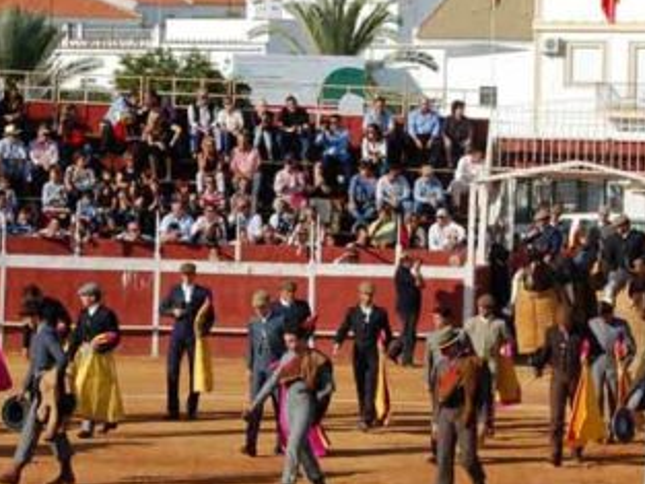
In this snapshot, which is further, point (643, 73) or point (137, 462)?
point (643, 73)

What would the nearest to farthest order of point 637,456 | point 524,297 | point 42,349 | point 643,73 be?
1. point 42,349
2. point 637,456
3. point 524,297
4. point 643,73

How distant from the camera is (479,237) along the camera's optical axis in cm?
4031

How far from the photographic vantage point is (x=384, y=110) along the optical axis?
45339 millimetres

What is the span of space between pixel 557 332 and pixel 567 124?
82.4 ft

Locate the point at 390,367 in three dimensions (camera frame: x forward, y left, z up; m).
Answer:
(38.46, -0.95, -1.76)

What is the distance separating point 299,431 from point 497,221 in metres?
18.6

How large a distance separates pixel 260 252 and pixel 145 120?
5.18 m

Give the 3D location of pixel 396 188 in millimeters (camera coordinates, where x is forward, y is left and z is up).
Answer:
(42572, -1152, 833)

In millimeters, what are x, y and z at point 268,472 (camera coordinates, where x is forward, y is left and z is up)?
(27050, 530, -2283)

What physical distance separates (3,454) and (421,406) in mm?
7514

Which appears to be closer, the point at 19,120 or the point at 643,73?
the point at 19,120

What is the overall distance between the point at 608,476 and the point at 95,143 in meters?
18.7

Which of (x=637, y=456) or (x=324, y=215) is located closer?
(x=637, y=456)

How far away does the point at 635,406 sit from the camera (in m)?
23.8

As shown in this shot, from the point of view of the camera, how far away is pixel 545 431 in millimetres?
31092

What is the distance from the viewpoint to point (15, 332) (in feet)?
132

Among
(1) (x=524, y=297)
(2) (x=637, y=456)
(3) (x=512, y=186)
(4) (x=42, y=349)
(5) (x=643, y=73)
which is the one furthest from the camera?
(5) (x=643, y=73)

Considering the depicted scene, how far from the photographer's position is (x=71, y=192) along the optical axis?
4172 cm

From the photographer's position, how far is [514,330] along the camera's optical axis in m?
37.3

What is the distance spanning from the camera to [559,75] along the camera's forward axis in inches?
2308

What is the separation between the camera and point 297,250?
132ft

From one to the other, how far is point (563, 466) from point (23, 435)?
6.13 m
